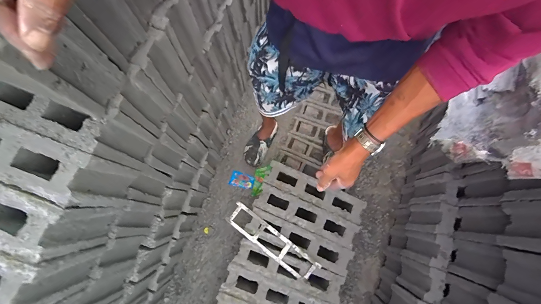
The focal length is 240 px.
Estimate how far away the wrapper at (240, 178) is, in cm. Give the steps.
Edges: (230, 176), (253, 184)
Actual span: about 11.9 cm
Span in the image = sqrt((253 - 230)^2 + (184 - 176)^2) = 24 px
Distance from the camera = focal length * actual span / span in the image = 240 * 11.9 / 24 = 119.0 cm
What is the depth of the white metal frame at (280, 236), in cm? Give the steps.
Edges: (233, 212), (311, 274)
Actual span: about 36.7 cm
Span in the image = sqrt((311 - 233)^2 + (274 - 212)^2) = 100 px
Distance from the camera = focal length * actual span / span in the image = 240 * 36.7 / 100 = 88.1 cm
